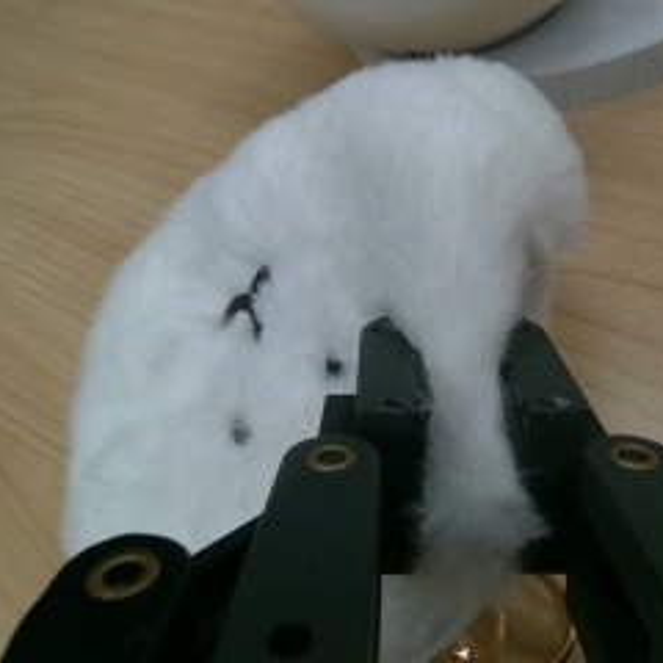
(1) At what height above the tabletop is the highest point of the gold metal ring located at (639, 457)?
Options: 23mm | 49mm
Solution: 49mm
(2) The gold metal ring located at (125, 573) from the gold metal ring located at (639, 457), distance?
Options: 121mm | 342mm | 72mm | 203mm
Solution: 72mm
